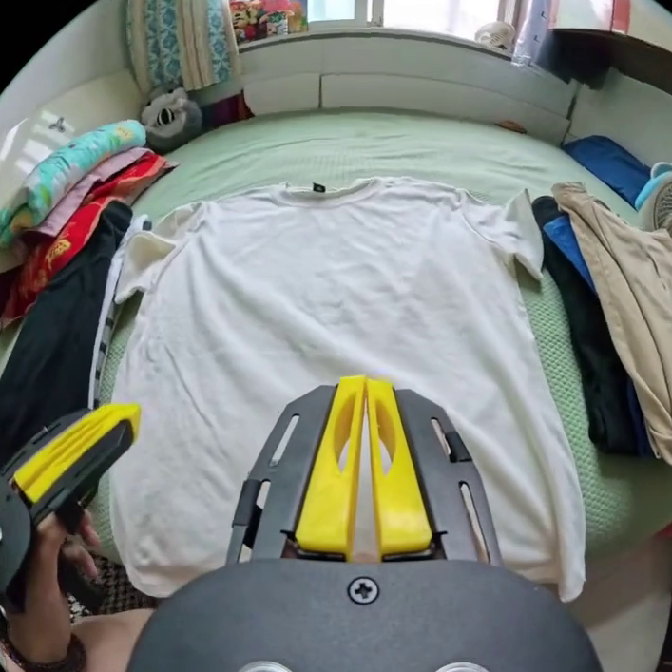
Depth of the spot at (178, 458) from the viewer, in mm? 215 mm
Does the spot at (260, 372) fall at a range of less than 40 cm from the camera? yes
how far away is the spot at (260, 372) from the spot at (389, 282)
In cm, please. 16.7 cm
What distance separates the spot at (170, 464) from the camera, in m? 0.214 m
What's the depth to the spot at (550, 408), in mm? 187 mm
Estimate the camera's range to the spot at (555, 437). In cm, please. 17.1 cm
